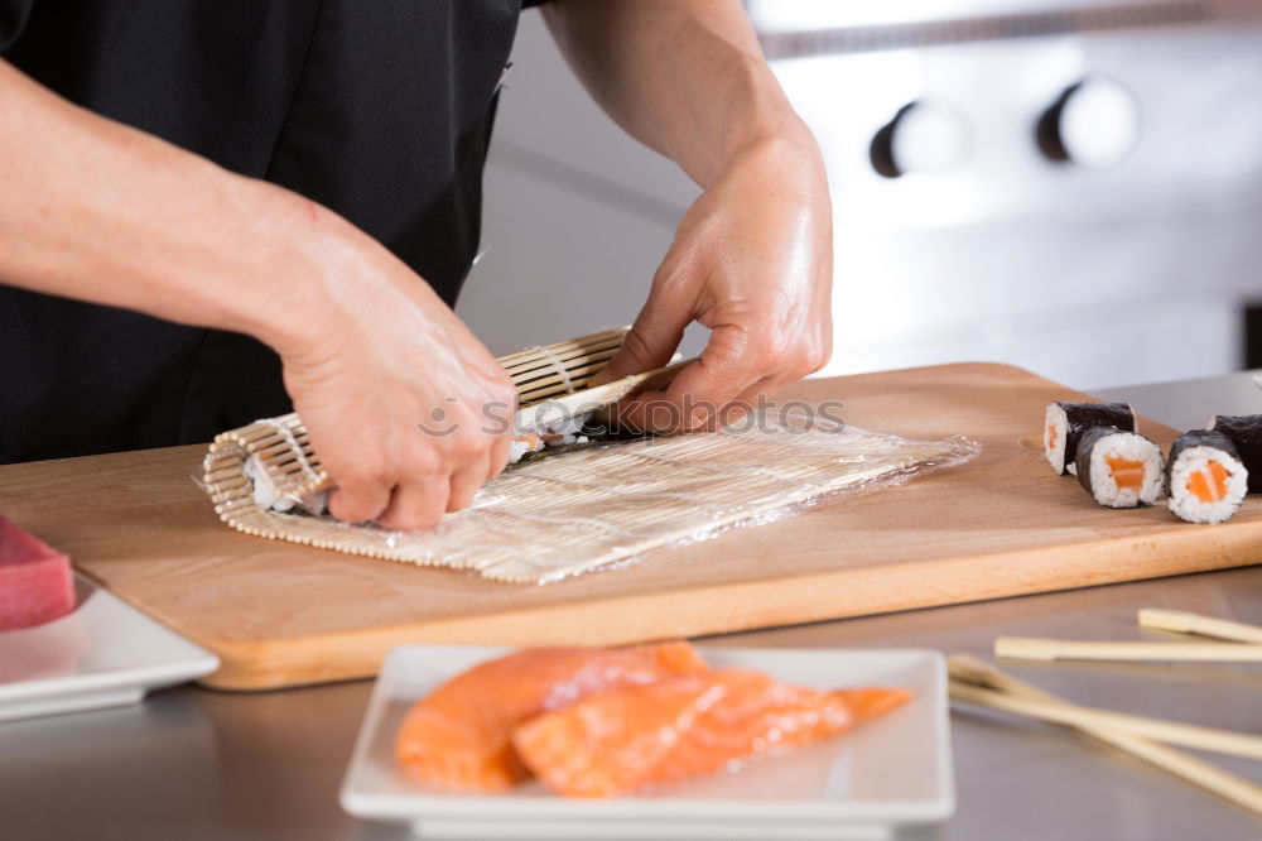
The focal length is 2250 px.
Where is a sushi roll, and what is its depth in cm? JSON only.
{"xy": [1205, 477], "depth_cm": 85.0}
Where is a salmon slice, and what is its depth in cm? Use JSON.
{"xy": [683, 730], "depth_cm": 65.0}
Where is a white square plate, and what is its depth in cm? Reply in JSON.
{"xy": [699, 807], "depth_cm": 62.3}
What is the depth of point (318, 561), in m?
0.852
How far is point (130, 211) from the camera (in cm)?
76.0
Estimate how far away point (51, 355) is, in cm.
104.4
